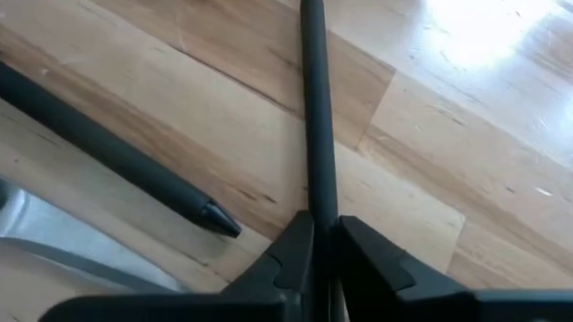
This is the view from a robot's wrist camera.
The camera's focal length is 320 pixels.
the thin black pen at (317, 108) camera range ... 0.104 metres
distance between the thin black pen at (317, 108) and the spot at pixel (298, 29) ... 0.034 metres
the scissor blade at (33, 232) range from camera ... 0.087 metres
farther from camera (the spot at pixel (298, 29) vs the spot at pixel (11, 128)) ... the spot at pixel (298, 29)
